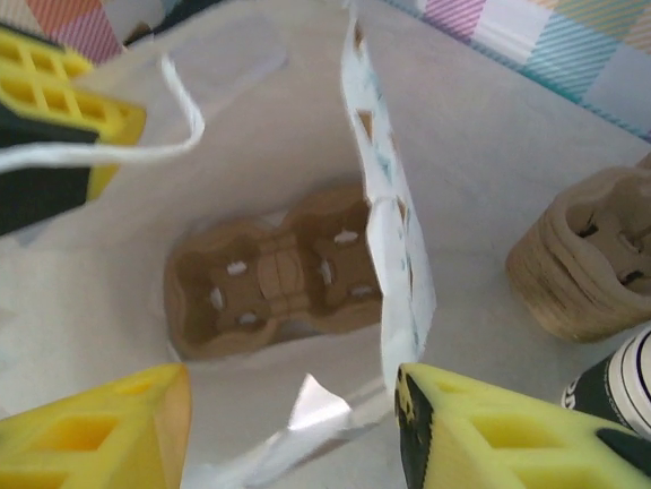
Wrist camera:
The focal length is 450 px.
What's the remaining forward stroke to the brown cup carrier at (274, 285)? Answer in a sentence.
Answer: The brown cup carrier at (274, 285) lies ahead of the gripper tips, along the gripper axis, by 0.275 m.
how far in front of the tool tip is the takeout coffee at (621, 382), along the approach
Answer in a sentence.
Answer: The forward distance from the fingertips along the gripper's axis to the takeout coffee at (621, 382) is 0.154 m.
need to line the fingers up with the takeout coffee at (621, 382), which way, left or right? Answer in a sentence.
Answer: The side of the gripper that the takeout coffee at (621, 382) is on is the right.
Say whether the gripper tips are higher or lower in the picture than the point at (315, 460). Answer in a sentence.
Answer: In the picture, the gripper tips appear higher than the point at (315, 460).
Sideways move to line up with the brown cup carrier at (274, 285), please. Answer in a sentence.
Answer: To line the gripper up with the brown cup carrier at (274, 285), it needs to move 0.013 m to the left.
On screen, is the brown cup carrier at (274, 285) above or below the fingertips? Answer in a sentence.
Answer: In the shot, the brown cup carrier at (274, 285) is above the fingertips.
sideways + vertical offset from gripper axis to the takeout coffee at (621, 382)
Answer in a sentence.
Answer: To center the takeout coffee at (621, 382) on the tool axis, the gripper moves 0.227 m to the right and 0.160 m down.
